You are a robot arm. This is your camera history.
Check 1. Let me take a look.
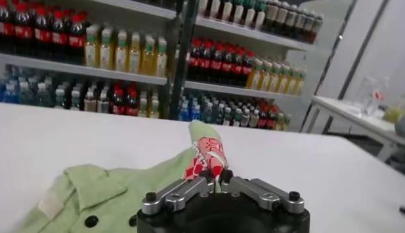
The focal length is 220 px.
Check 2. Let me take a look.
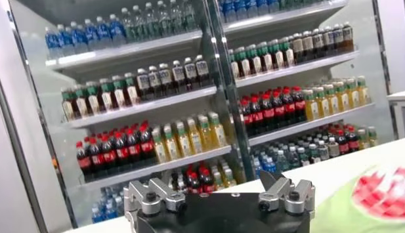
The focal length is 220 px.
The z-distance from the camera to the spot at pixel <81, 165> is 1203 mm.
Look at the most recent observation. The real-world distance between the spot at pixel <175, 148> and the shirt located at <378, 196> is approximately 1049 mm.
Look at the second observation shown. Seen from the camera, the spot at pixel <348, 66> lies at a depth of 1521 mm.
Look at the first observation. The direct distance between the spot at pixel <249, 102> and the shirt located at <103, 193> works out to 1464 mm.
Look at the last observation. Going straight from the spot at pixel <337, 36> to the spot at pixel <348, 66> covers 277 mm.
